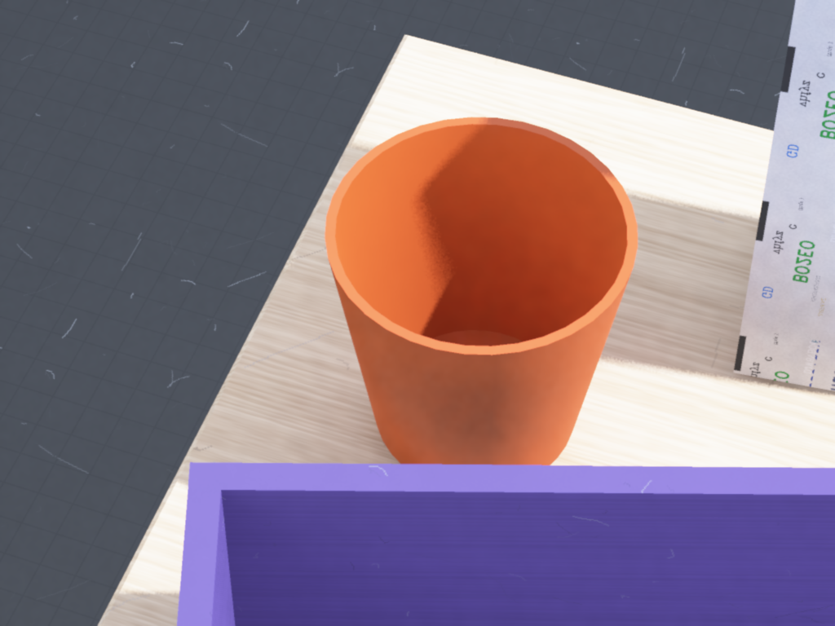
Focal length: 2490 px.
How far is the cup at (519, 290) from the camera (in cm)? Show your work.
Actual span ≈ 8.1 cm
Edge pixels: (338, 289), (623, 292)
Span in pixels = sqrt((623 - 338)^2 + (292 - 289)^2) = 285 px
Depth = focal length * actual span / span in pixels = 2490 * 8.1 / 285 = 70.8 cm
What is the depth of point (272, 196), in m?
1.665
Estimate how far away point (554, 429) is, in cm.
74.8
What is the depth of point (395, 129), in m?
0.862
